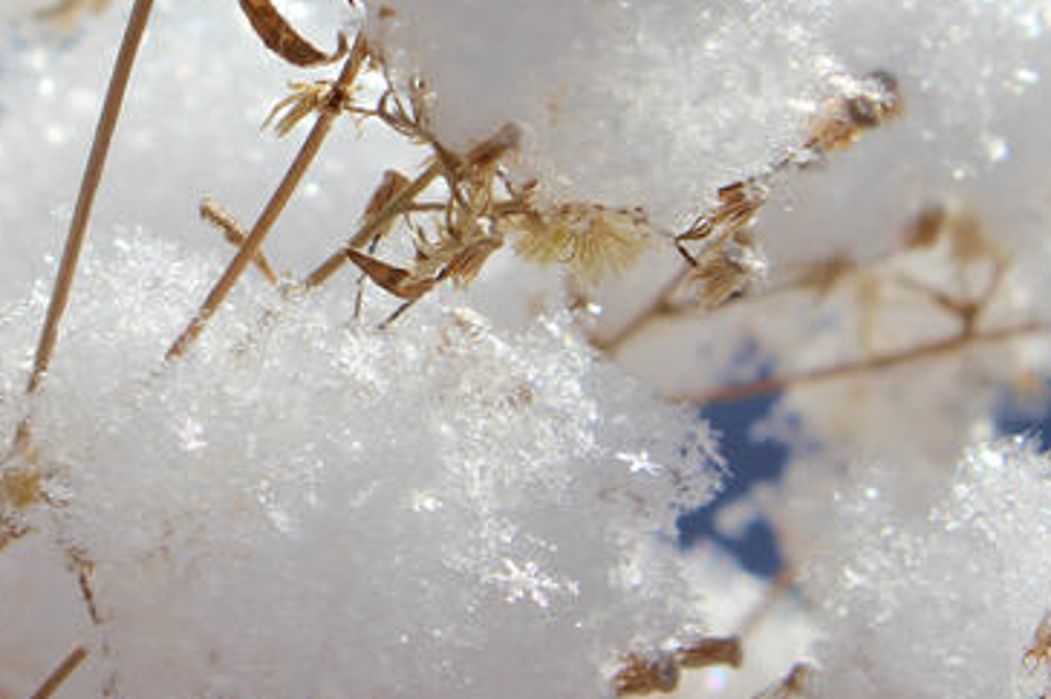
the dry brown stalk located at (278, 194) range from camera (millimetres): 290
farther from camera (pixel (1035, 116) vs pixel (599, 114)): pixel (1035, 116)
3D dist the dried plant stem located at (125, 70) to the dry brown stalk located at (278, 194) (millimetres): 16
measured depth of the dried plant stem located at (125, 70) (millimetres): 294
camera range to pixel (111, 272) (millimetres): 304
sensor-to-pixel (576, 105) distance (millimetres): 276
